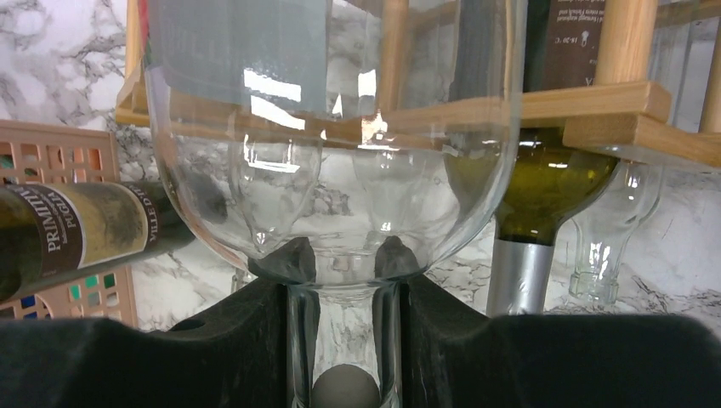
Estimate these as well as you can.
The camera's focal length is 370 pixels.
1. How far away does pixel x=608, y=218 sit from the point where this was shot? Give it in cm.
It's 32.1 cm away.
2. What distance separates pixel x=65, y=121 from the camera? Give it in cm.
40.6 cm, roughly.
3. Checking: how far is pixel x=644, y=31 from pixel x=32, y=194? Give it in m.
Straight line: 0.314 m.
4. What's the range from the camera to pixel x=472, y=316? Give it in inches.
3.1 in from the camera.
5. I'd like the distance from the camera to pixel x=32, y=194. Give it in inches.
8.9 in, roughly.
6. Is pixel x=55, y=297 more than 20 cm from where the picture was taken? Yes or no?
Yes.
